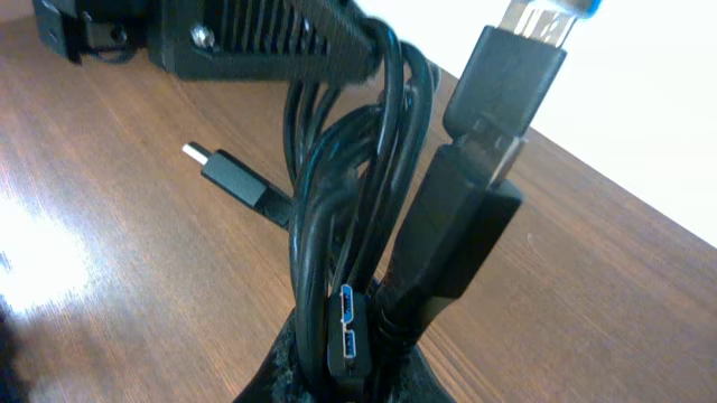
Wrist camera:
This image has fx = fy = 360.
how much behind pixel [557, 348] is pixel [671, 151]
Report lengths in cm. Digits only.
7.9
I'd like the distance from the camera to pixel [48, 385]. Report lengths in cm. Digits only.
34.6
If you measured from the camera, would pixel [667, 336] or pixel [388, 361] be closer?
pixel [388, 361]
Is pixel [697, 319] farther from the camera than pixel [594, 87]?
nope
